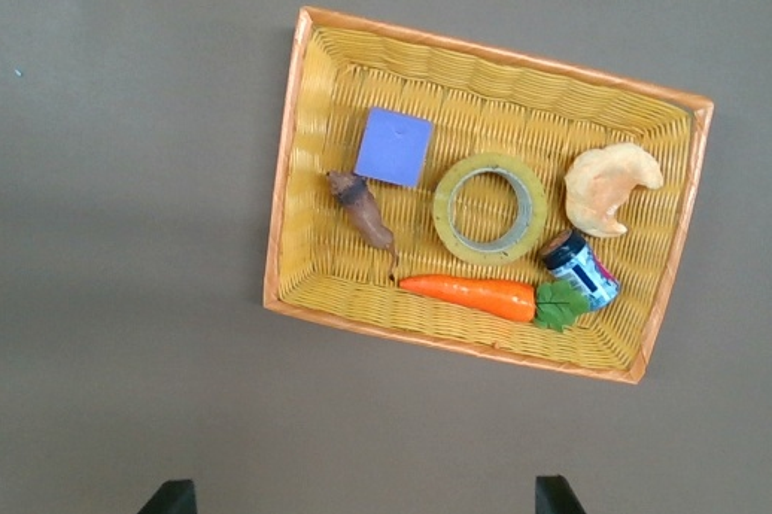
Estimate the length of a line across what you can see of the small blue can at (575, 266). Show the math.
True size ≈ 8.4 cm
Edges: (554, 238), (605, 304)
Size in pixels = sqrt((605 - 554)^2 + (304 - 238)^2) = 83 px
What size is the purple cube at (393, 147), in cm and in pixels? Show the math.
True size ≈ 6.1 cm
Edges: (385, 180), (402, 115)
Size in pixels = sqrt((402 - 385)^2 + (180 - 115)^2) = 67 px
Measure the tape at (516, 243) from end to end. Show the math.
True size ≈ 11.1 cm
Edges: (432, 209), (546, 209)
Size in pixels = 546 - 432 = 114 px
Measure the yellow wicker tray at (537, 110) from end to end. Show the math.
True size ≈ 39.2 cm
Edges: (279, 157), (681, 245)
Size in pixels = sqrt((681 - 279)^2 + (245 - 157)^2) = 412 px
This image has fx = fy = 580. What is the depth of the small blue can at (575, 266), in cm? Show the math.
Depth = focal length * true size / size in pixels = 580 * 8.4 / 83 = 58.7 cm
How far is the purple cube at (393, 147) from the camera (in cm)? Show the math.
Depth = focal length * true size / size in pixels = 580 * 6.1 / 67 = 52.8 cm
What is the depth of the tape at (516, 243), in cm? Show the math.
Depth = focal length * true size / size in pixels = 580 * 11.1 / 114 = 56.5 cm
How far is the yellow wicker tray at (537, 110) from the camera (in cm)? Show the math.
Depth = focal length * true size / size in pixels = 580 * 39.2 / 412 = 55.2 cm
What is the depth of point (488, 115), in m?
0.589
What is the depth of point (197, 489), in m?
0.668
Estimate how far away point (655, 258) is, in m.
0.575
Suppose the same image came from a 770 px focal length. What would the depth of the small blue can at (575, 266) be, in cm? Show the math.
Depth = focal length * true size / size in pixels = 770 * 8.4 / 83 = 77.9 cm
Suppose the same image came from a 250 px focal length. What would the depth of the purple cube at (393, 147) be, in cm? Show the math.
Depth = focal length * true size / size in pixels = 250 * 6.1 / 67 = 22.8 cm
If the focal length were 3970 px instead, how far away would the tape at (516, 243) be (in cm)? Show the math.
Depth = focal length * true size / size in pixels = 3970 * 11.1 / 114 = 386.6 cm
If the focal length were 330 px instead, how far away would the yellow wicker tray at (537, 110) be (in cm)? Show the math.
Depth = focal length * true size / size in pixels = 330 * 39.2 / 412 = 31.4 cm
